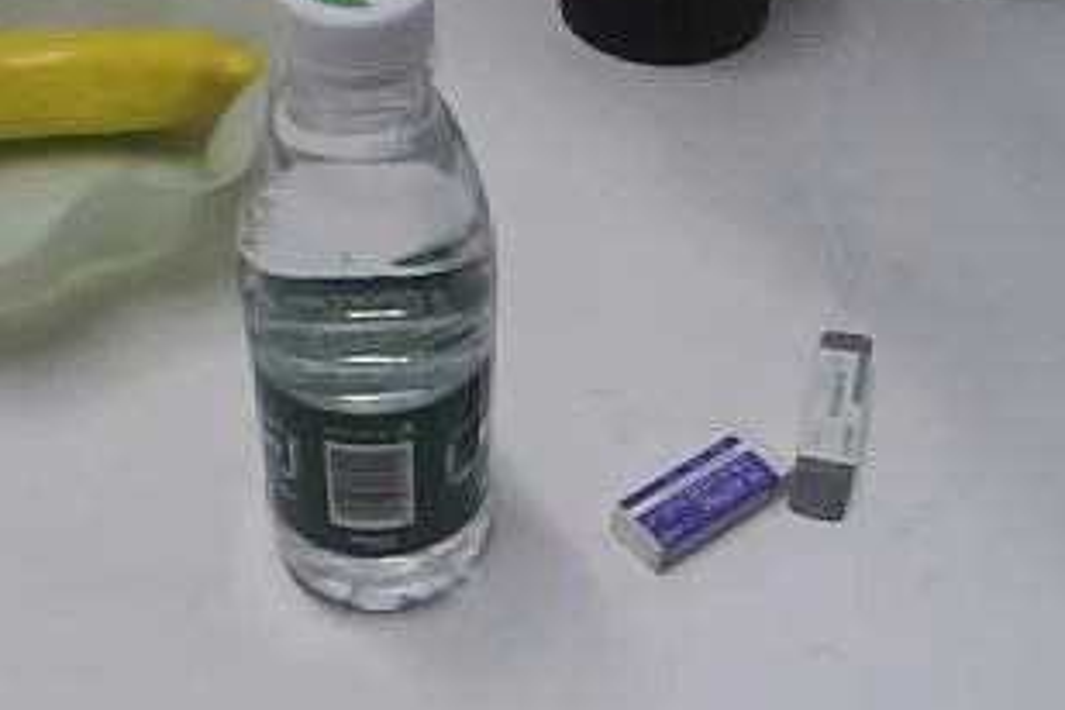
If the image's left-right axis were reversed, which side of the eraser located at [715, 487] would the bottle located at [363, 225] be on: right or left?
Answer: right
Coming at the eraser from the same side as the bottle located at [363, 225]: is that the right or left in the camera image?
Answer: left
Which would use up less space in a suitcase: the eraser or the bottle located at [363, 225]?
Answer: the eraser
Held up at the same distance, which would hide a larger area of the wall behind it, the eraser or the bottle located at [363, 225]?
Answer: the bottle
